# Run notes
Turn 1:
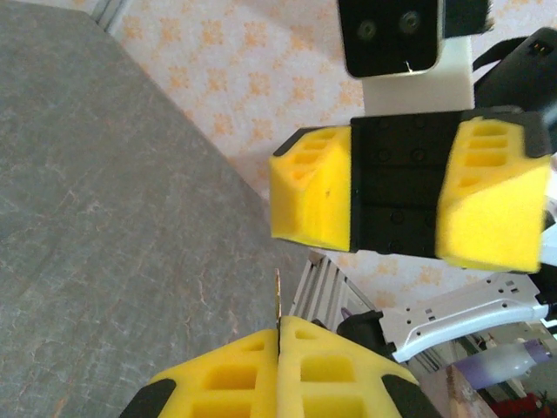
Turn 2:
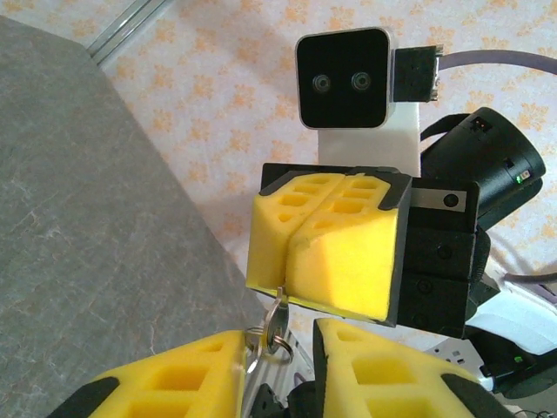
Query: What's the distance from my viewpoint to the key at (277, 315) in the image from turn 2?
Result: 8.9 cm
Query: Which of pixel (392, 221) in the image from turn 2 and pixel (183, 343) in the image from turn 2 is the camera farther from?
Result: pixel (183, 343) in the image from turn 2
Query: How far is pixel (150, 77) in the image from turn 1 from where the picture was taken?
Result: 77.7 cm
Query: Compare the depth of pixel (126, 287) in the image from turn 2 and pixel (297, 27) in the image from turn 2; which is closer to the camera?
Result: pixel (126, 287) in the image from turn 2
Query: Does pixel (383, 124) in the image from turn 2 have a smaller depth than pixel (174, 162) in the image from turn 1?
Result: yes
